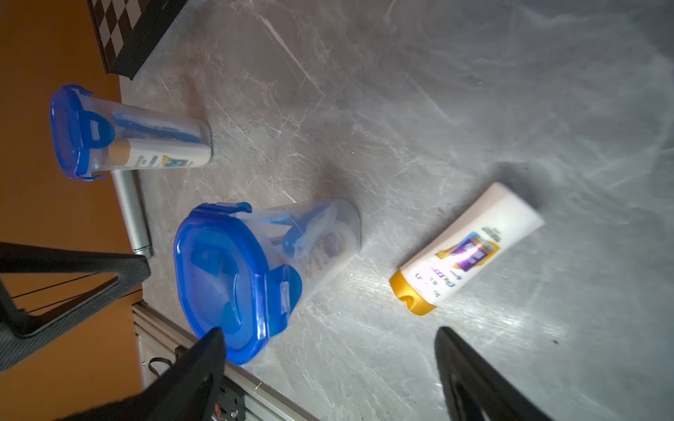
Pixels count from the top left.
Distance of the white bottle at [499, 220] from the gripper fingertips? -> Close to 14.3 cm.
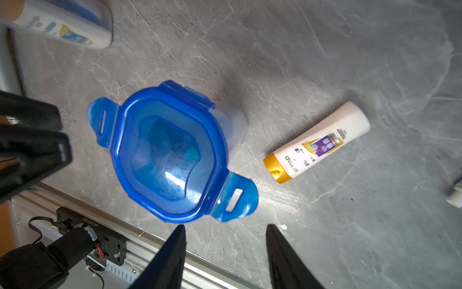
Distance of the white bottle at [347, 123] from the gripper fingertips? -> Close to 17.0 cm.
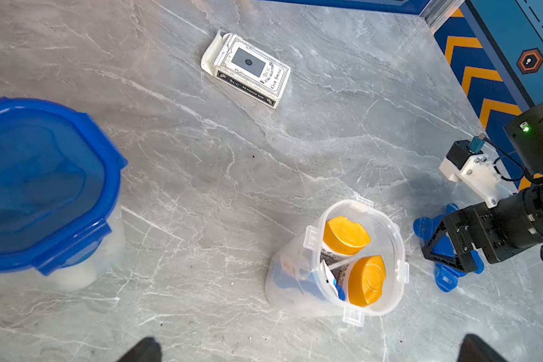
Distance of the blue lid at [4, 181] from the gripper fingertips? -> Close to 16.6 cm.
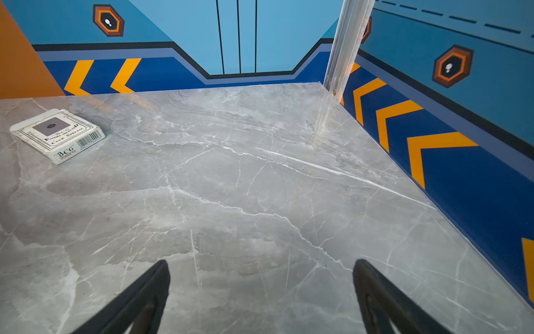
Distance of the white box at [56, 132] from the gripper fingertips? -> Close to 34.3 cm.
